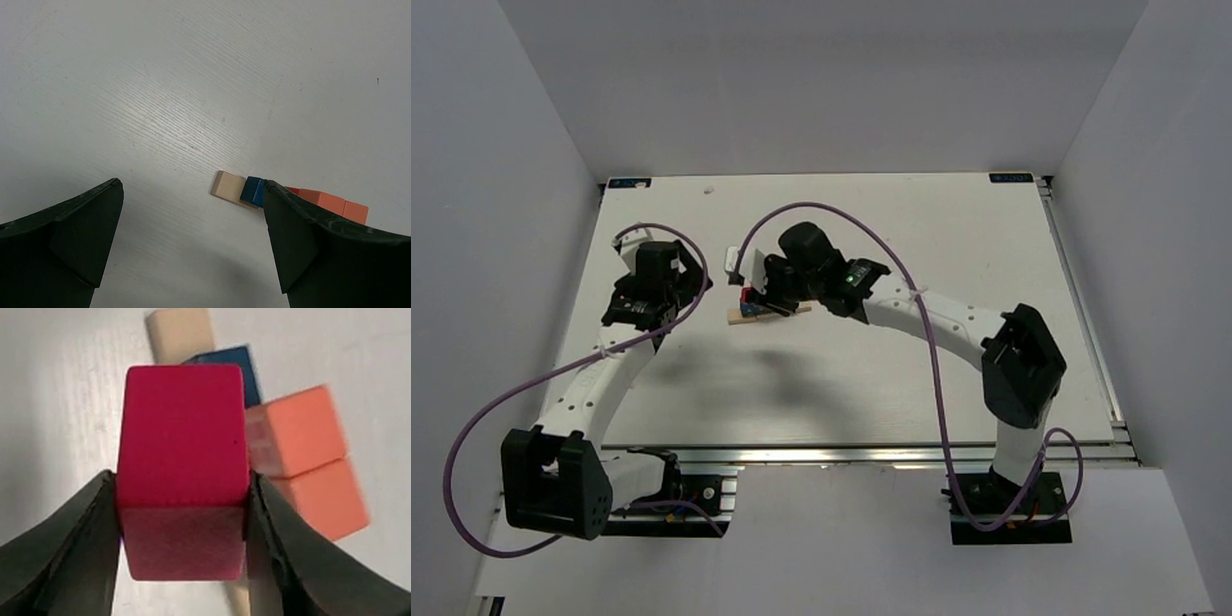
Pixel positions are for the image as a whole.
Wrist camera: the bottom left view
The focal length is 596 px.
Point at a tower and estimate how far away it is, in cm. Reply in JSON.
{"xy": [298, 443], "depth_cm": 23.5}
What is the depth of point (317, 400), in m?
0.240
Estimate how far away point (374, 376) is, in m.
0.371
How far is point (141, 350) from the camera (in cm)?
32.5
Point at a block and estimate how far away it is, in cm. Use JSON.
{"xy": [183, 443], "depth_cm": 13.6}
